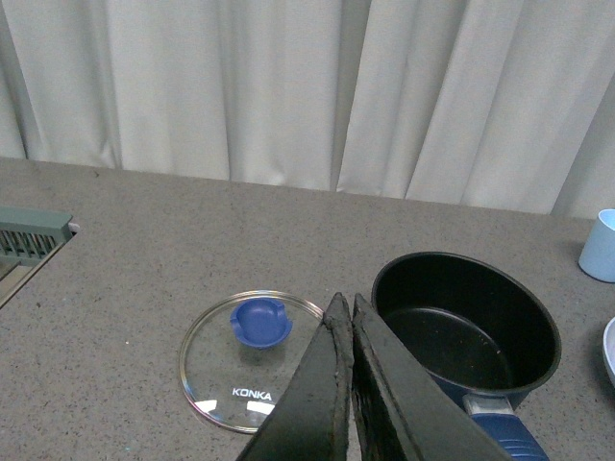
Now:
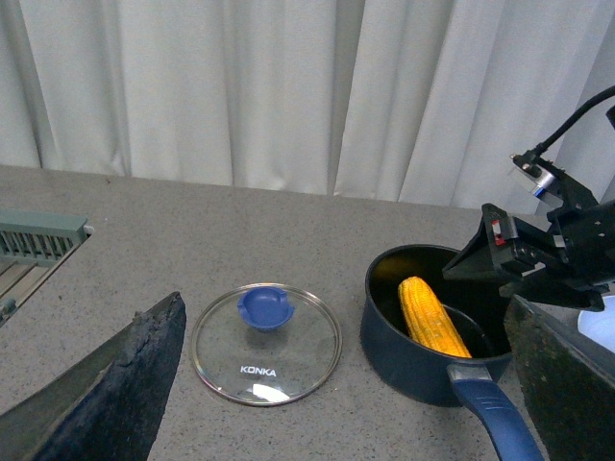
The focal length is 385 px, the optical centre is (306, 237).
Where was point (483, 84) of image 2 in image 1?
[501, 75]
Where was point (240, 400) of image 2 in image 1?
[231, 428]
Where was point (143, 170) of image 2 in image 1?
[134, 162]
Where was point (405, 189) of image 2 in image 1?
[412, 186]
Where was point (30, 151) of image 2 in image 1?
[14, 141]
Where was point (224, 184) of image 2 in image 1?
[220, 178]
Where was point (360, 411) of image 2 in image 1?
hidden
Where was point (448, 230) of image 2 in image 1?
[458, 231]
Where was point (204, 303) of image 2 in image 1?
[195, 312]
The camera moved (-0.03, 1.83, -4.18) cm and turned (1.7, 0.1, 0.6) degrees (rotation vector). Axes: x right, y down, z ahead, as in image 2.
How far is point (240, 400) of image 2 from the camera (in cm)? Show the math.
Same point in image 1: (231, 428)
Lens distortion: small
Corrected for the turn = (231, 428) rotated by (-1.7, -0.1, -0.6) degrees = (231, 443)
Shift in y = 443 - 400 = 43 px
Pixels from centre = 443 - 237 = 206 px
Depth = (focal length · move down - pixels from centre · move ahead) / shift = (385 · 1.83 - 206 · (-4.18)) / 43 = (704.55 - (-861.08)) / 43 = 1565.63 / 43 = 36.4 cm
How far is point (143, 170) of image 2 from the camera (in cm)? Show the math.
Same point in image 1: (134, 162)
Lens distortion: small
Corrected for the turn = (134, 162) rotated by (-1.7, -0.1, -0.6) degrees = (133, 176)
Shift in x = 133 - 143 = -10 px
Pixels from centre = 133 - 306 = -173 px
Depth = (focal length · move right - pixels from centre · move ahead) / shift = (385 · (-0.03) - (-173) · (-4.18)) / (-10) = (-11.55 - 723.14) / (-10) = -734.69 / (-10) = 73.5 cm
